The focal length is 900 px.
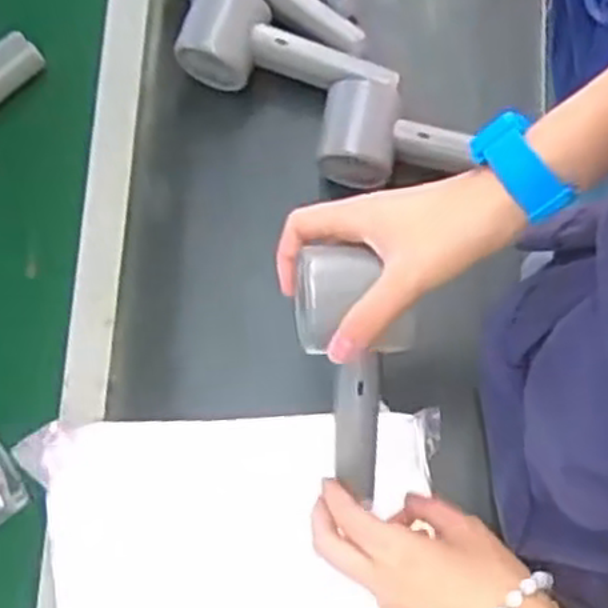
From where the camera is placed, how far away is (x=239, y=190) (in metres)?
0.678

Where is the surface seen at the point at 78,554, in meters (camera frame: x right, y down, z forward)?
(-0.150, 0.168, 0.603)

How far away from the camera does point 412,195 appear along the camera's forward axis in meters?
0.455

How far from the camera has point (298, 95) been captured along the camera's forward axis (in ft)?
2.299

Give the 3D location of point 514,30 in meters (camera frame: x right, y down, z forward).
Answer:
(0.172, -0.220, 0.744)

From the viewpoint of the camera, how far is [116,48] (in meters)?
0.738

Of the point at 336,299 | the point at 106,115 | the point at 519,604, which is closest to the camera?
the point at 519,604

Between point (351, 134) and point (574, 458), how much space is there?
311 mm

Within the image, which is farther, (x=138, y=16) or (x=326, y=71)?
(x=138, y=16)

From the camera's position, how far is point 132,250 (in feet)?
2.173

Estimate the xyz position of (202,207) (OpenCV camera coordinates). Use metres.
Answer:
(-0.072, -0.068, 0.674)

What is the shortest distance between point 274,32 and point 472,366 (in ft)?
0.928

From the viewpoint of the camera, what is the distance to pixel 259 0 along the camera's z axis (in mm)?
674

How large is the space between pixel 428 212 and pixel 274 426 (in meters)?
0.239

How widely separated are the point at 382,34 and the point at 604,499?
18.50 inches

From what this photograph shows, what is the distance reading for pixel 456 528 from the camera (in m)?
0.467

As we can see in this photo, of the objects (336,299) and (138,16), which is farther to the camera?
(138,16)

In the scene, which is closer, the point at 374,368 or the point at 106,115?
the point at 374,368

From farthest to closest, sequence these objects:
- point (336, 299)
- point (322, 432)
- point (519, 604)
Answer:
point (322, 432) > point (336, 299) > point (519, 604)

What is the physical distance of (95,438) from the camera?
2.026ft

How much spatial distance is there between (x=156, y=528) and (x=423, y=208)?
30.7cm

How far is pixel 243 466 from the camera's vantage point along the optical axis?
625 mm

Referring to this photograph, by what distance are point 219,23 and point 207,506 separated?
338 mm
